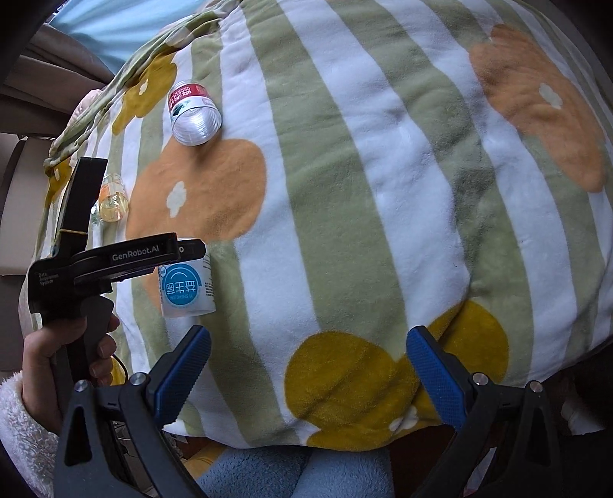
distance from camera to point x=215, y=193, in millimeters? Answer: 248 mm.
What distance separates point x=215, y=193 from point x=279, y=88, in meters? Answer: 0.158 m.
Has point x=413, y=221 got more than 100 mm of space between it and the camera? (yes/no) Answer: Yes.
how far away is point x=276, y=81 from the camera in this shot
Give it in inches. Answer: 9.5 in.
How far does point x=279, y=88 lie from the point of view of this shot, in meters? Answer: 0.238 m.
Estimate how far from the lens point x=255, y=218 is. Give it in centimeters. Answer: 22.9 cm.
